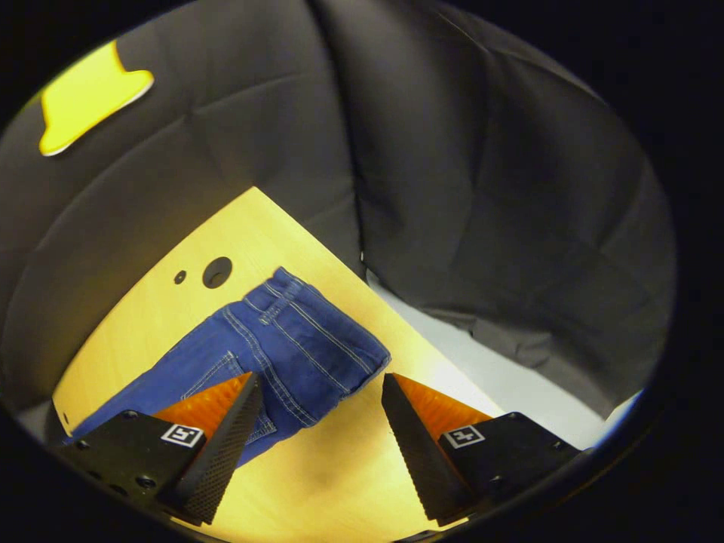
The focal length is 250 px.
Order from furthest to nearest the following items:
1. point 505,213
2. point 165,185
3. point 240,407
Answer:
1. point 505,213
2. point 165,185
3. point 240,407

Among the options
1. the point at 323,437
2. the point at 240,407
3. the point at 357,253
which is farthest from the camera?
the point at 357,253

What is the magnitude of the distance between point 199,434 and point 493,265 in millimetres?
645

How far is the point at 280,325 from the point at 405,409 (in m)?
0.172

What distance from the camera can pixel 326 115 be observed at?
13.97 inches

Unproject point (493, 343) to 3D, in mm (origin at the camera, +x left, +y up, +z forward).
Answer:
(-542, -312, 828)

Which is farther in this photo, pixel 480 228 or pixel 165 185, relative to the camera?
pixel 480 228

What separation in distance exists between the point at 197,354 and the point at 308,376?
0.456 feet

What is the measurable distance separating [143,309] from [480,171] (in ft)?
2.124

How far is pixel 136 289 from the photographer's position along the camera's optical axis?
28.9 cm

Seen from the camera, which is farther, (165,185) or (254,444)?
(165,185)

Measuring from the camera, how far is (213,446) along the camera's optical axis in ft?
0.169

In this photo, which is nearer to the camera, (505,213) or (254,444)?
(254,444)

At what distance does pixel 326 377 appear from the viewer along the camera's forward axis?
20.0 centimetres

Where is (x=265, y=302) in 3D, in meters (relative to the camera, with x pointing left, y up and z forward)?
(0.105, -0.039, 0.249)

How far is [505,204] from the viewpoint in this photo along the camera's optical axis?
40.1cm

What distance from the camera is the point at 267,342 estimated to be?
223 mm

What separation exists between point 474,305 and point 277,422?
693mm

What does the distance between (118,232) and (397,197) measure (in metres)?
0.540

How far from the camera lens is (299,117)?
32.3cm

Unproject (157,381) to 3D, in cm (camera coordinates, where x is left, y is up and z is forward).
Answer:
(24.7, -16.1, 19.0)

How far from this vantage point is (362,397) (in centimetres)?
19.5

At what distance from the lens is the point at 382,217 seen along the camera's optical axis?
59.0cm
